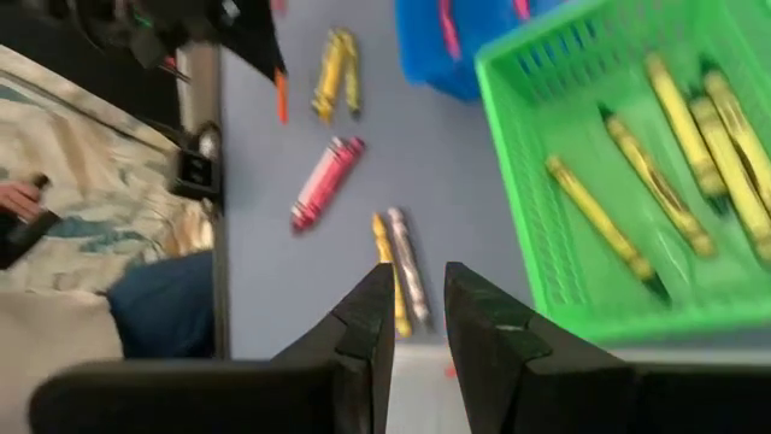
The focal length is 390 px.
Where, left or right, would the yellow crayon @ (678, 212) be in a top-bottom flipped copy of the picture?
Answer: Right.
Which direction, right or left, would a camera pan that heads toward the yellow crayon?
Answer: Right.
